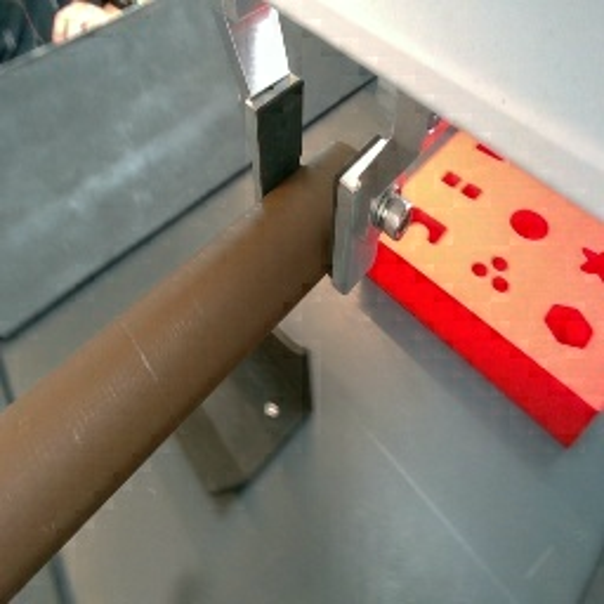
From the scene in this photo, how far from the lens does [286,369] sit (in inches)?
13.03

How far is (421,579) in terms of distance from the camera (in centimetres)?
26.9

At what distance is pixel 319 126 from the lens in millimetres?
584

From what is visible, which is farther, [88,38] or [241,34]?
[88,38]

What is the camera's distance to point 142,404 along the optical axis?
0.157 meters

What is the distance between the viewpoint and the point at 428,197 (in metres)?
0.401

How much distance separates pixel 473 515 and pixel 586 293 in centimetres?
17.7

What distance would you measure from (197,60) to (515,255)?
1.473ft

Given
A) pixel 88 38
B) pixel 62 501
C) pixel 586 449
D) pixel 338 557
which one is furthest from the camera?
pixel 88 38

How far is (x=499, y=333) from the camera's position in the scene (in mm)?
308

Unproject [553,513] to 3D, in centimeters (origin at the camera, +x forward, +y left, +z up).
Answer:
(28.2, -20.0, -12.3)

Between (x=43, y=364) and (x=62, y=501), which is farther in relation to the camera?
(x=43, y=364)

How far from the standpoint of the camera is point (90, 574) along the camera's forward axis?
29.2cm

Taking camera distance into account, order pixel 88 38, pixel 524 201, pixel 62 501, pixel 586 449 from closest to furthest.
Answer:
pixel 62 501 < pixel 586 449 < pixel 524 201 < pixel 88 38

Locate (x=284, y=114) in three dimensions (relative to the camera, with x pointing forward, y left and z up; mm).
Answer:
(196, 6, 75)

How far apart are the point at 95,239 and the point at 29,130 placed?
121mm

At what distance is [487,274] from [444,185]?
10.4 centimetres

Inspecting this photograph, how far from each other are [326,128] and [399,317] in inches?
11.62

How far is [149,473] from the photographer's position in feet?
1.081

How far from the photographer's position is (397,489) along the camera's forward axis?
30.2 cm

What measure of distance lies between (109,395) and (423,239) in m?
0.310

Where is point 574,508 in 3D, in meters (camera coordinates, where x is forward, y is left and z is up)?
(0.282, -0.216, -0.120)
